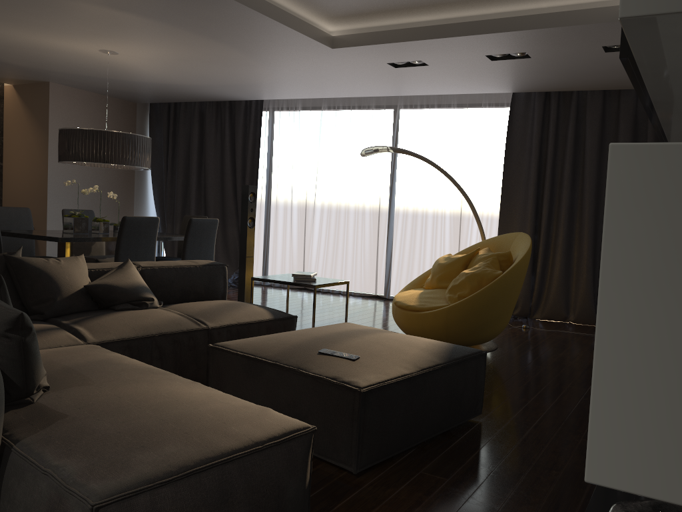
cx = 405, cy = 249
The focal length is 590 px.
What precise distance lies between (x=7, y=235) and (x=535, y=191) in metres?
5.10

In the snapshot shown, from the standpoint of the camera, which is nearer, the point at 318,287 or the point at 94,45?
the point at 318,287

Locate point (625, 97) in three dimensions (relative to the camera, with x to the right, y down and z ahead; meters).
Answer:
(2.28, -1.58, 6.06)

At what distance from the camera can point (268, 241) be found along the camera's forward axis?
26.9ft

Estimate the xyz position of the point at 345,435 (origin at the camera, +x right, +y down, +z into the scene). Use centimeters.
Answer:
(-25, 76, 241)

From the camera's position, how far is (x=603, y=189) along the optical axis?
6320 mm

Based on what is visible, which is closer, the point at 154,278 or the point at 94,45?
the point at 154,278

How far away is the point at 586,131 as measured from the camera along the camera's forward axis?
6.24 meters

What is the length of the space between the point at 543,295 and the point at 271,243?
151 inches

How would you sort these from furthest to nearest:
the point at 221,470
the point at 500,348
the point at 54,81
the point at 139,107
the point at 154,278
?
the point at 139,107
the point at 54,81
the point at 500,348
the point at 154,278
the point at 221,470

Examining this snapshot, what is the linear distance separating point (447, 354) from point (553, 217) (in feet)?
12.8

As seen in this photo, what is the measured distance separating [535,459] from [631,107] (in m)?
4.48

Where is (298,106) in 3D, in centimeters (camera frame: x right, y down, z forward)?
(-145, -195, 796)

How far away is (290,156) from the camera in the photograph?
8052mm

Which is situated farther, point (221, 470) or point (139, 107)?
point (139, 107)

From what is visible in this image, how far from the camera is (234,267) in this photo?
830 centimetres

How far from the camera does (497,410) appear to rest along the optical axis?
3391 mm

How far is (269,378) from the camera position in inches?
106

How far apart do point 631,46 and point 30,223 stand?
22.7ft

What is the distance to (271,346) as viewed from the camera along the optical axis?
2901mm

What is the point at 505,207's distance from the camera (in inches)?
260

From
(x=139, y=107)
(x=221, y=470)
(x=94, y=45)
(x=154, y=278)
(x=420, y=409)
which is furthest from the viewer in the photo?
(x=139, y=107)

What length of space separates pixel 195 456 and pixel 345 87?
5.52 metres
